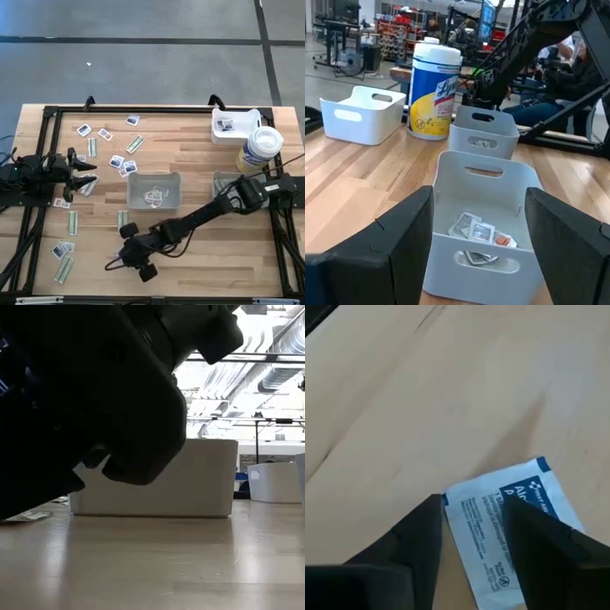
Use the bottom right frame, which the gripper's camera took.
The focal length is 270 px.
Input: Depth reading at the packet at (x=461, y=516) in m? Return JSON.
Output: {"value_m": 0.106}
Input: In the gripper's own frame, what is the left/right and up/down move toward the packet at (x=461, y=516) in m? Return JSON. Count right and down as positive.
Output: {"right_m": -0.006, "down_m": 0.003}
